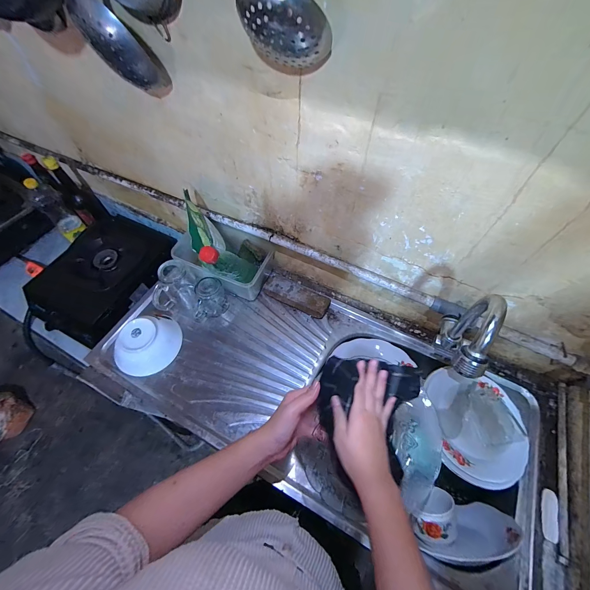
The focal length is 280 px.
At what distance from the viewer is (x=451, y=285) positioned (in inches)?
21.93

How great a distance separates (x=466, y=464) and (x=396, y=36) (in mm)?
681

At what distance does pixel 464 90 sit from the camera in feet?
1.07

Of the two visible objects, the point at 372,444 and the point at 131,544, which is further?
the point at 372,444

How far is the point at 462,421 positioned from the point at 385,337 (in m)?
0.23

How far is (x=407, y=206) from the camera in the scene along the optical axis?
18.34 inches

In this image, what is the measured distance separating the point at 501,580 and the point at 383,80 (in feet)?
2.57

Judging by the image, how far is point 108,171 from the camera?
832 mm

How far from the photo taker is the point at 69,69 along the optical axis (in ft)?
1.96

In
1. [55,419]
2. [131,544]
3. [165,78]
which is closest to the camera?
[131,544]

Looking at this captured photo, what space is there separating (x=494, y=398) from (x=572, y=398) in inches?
6.23

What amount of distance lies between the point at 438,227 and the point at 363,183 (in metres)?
0.15

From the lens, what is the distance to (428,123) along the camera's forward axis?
36.4cm

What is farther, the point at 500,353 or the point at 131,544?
the point at 500,353

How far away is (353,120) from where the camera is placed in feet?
1.32

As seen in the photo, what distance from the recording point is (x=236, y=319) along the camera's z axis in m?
0.71

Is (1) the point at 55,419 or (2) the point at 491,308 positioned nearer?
(2) the point at 491,308

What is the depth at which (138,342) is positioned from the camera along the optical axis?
24.77 inches

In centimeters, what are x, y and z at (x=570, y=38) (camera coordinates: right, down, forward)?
(25.9, -24.1, 26.3)

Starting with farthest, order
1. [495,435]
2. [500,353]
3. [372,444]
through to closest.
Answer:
[500,353] > [495,435] > [372,444]

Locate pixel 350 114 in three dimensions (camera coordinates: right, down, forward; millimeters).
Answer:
(79, -257, 398)

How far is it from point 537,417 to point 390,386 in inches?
16.08

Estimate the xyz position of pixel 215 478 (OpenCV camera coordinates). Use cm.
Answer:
(-10.2, 23.6, 36.0)
